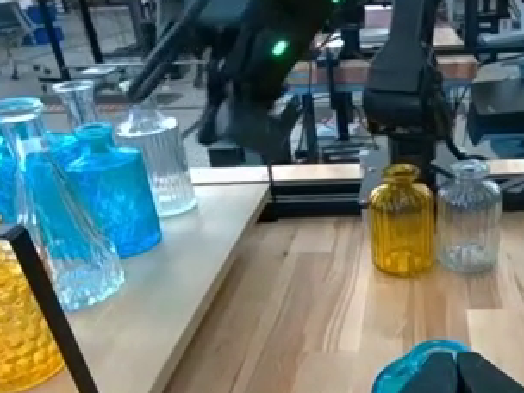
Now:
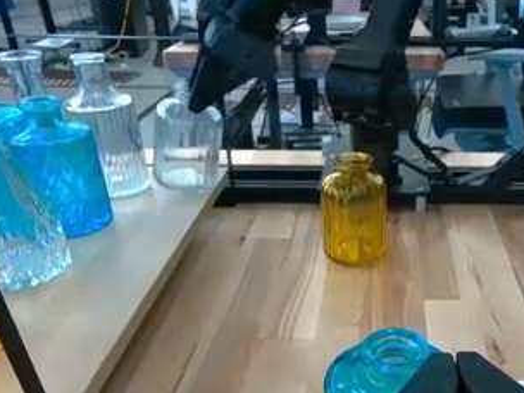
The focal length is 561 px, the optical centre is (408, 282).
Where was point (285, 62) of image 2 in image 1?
[320, 78]
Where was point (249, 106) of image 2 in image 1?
[286, 121]
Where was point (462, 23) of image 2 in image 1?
[495, 29]
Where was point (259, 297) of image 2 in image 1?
[303, 310]
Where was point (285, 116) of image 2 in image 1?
[321, 129]
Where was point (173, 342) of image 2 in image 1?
[222, 356]
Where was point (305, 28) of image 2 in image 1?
[339, 43]
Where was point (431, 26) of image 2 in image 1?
[464, 34]
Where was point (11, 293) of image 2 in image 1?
[71, 312]
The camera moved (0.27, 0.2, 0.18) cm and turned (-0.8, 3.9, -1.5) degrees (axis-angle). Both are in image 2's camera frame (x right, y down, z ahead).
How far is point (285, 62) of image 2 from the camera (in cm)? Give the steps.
Match in image 1: (320, 78)
Lens distortion: small
Corrected for the turn = (320, 78) rotated by (0.8, -3.9, 1.5) degrees = (285, 64)
Parallax in y = 64 − 62 = 2 px, too small to triangulate
Estimated depth ≈ 156.0 cm
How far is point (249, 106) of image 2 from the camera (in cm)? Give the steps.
Match in image 1: (286, 121)
Lens distortion: small
Corrected for the turn = (286, 121) rotated by (0.8, -3.9, 1.5) degrees = (249, 106)
Parallax in x = 249 − 249 = 0 px, too small to triangulate
Estimated depth ≈ 224.6 cm
